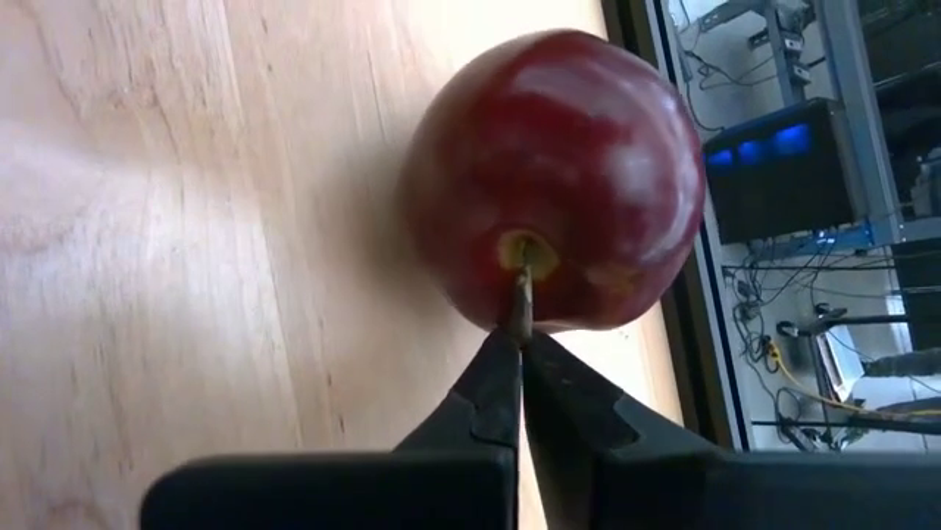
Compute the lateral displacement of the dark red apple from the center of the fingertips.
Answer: Right by 0.4 cm.
